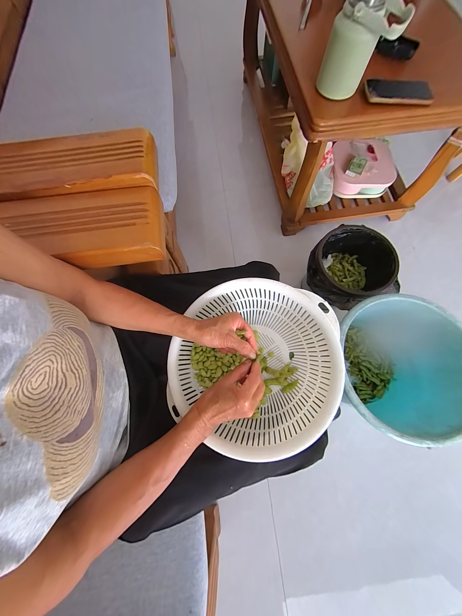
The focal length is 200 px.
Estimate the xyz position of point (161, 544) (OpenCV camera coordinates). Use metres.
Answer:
(-0.105, 0.360, 0.310)

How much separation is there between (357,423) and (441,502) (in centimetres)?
26.4

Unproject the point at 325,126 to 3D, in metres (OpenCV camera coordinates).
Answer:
(0.237, -0.455, 0.511)

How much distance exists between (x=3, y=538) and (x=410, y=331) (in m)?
0.812

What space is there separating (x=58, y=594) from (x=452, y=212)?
1572mm

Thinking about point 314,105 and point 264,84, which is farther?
point 264,84

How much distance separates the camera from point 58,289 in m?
0.252

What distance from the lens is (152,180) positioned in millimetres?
318

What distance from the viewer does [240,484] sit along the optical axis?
304mm

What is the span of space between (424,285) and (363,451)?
2.187 ft

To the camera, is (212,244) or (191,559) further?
(212,244)

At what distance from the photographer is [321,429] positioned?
275 millimetres

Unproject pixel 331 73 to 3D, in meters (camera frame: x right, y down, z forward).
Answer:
(0.242, -0.564, 0.490)

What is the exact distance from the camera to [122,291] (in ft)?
1.050

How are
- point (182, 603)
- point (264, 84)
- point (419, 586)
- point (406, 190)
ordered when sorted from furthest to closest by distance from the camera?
point (264, 84) → point (406, 190) → point (419, 586) → point (182, 603)

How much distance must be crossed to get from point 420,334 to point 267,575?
2.608ft

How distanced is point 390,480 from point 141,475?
2.556 ft

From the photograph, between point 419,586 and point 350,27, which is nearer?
point 350,27

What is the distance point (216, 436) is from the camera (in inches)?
12.40

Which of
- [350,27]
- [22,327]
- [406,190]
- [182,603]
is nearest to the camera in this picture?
[22,327]

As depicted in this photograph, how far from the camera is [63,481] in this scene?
6.85 inches

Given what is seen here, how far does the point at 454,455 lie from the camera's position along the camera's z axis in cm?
59.6

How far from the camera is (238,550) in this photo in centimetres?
59.8
